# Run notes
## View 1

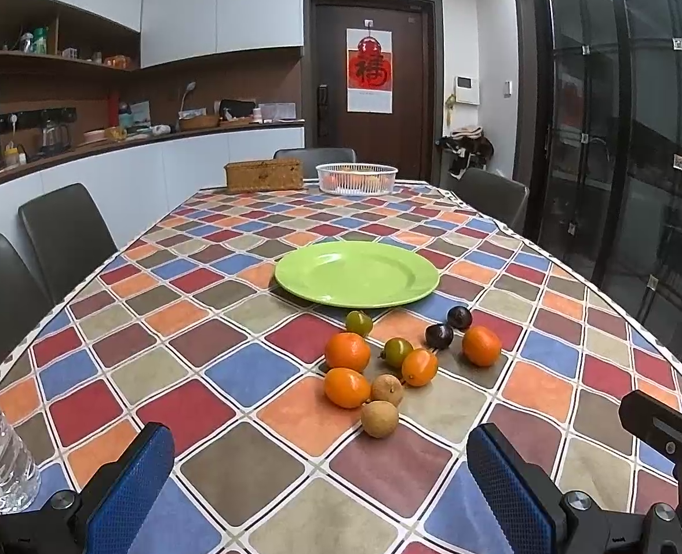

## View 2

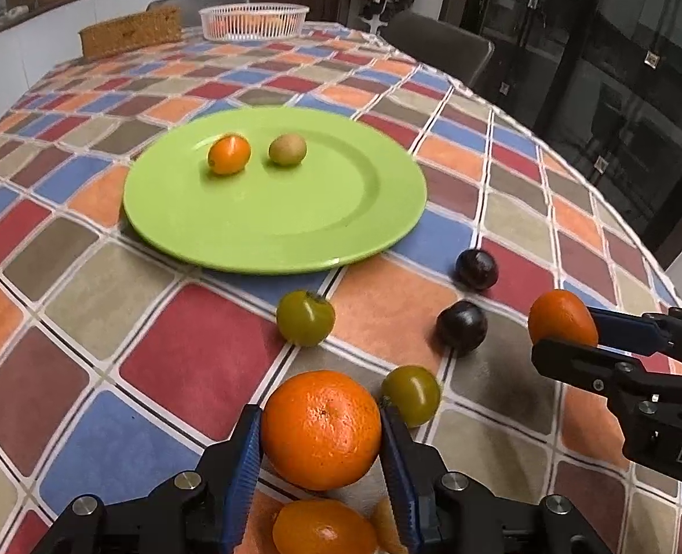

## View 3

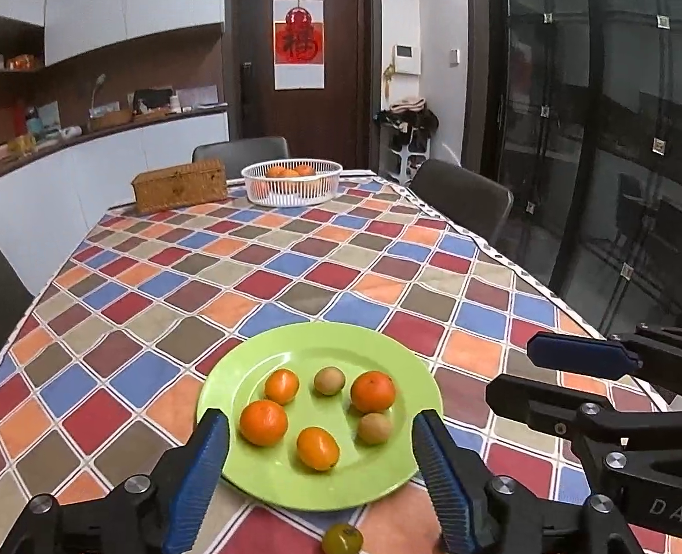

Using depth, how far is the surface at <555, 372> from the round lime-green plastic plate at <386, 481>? About 258 millimeters, straight-line.
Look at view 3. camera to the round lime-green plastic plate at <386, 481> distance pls 227 millimeters from the camera.
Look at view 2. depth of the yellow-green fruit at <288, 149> Looks like 255 millimeters.
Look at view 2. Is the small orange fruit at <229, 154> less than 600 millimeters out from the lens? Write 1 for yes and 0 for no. 1
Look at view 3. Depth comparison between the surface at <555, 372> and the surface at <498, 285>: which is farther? Looks like the surface at <498, 285>.
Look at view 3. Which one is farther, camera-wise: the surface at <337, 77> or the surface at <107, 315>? The surface at <337, 77> is deeper.
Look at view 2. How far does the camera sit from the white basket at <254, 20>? Looks like 638 millimeters.
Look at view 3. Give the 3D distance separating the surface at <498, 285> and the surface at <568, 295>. Around 1149 millimeters.
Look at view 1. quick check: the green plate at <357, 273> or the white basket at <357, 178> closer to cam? The green plate is the nearer one.
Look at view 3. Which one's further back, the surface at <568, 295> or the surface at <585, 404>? It's the surface at <568, 295>.
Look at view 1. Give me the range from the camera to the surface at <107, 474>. That's 66 millimeters.
